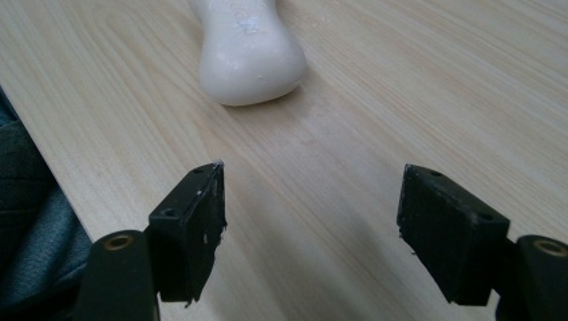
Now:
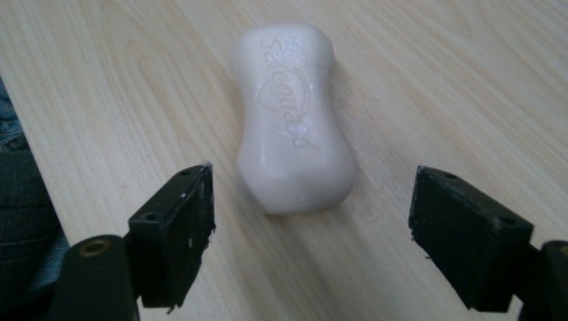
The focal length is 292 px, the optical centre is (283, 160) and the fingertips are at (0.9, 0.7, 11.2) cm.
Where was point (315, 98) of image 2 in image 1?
[261, 1]
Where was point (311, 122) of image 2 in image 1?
[259, 16]
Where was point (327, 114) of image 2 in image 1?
[273, 12]
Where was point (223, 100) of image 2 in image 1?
[185, 37]
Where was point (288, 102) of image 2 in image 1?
[237, 6]
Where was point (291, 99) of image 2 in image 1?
[240, 4]
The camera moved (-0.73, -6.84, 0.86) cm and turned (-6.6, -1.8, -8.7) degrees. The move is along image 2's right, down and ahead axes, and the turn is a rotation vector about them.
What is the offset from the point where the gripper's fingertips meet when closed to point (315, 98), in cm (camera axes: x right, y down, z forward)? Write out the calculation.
Same point in image 1: (261, 1)
Lens distortion: small
Corrected for the turn = (261, 1) rotated by (6.6, 1.8, 8.7) degrees = (298, -46)
Shift in y = -46 - 98 = -144 px
Pixels from centre = -46 - 160 = -206 px
Depth = (focal length * move down - pixels from centre * move ahead) / shift = (292 * (-6.84) - (-206) * 0.86) / (-144) = (-1997.28 - (-177.16)) / (-144) = -1820.12 / (-144) = 12.6 cm
Right of the camera = (x - centre x) * depth / focal length = (315 - 283) * 12.6 / 292 = 1.4 cm
Down from the camera = (y - centre y) * depth / focal length = (98 - 160) * 12.6 / 292 = -2.7 cm
Offset = (right, down, depth) - fingertips = (1.4, -2.7, 12.6) - (0.9, 0.7, 11.2) = (0.5, -3.4, 1.4) cm
Between the fingers? no
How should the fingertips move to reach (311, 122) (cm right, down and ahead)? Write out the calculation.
Same point in image 1: (259, 16)
Lens distortion: small
Corrected for the turn = (259, 16) rotated by (6.6, 1.8, 8.7) degrees = (293, -30)
Shift in y = -30 - 122 = -152 px
Pixels from centre = -30 - 160 = -190 px
Depth = (focal length * move down - pixels from centre * move ahead) / shift = (292 * (-6.84) - (-190) * 0.86) / (-152) = (-1997.28 - (-163.4)) / (-152) = -1833.88 / (-152) = 12.1 cm
Right of the camera = (x - centre x) * depth / focal length = (311 - 283) * 12.1 / 292 = 1.2 cm
Down from the camera = (y - centre y) * depth / focal length = (122 - 160) * 12.1 / 292 = -1.6 cm
Offset = (right, down, depth) - fingertips = (1.2, -1.6, 12.1) - (0.9, 0.7, 11.2) = (0.3, -2.3, 0.9) cm
Between the fingers? no
